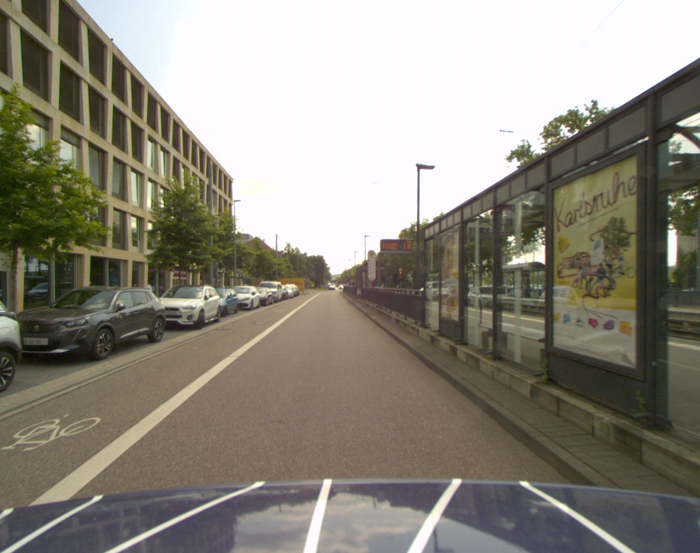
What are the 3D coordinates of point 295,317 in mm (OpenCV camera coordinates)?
(-2867, 2118, 19498)

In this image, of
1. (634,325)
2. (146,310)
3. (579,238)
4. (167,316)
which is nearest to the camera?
(634,325)

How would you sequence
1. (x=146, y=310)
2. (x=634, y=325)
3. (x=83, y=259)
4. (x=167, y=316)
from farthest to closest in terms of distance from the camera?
(x=83, y=259), (x=167, y=316), (x=146, y=310), (x=634, y=325)

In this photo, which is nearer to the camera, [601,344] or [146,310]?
[601,344]

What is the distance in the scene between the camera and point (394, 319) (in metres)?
13.8

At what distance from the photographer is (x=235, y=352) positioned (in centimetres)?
973

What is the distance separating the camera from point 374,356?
28.4 feet

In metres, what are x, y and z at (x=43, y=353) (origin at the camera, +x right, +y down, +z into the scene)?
(-5.95, 1.50, 7.00)

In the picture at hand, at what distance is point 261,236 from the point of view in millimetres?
50324

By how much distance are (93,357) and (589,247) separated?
28.4 ft

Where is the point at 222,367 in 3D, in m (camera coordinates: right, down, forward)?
(-2.71, 1.92, 7.83)

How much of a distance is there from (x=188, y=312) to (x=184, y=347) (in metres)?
2.85

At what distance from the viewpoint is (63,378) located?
6.82 meters

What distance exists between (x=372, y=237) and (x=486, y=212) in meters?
21.4

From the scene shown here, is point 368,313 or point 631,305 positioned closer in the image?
point 631,305

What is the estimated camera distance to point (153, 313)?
1018cm

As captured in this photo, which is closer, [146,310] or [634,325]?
[634,325]

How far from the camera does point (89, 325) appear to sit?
24.6 feet

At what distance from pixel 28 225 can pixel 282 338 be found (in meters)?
7.83

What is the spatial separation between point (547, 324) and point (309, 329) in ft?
34.4

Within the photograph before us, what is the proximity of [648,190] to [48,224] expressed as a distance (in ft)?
44.4

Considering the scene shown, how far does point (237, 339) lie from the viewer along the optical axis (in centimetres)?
1212

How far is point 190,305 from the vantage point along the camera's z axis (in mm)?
13485
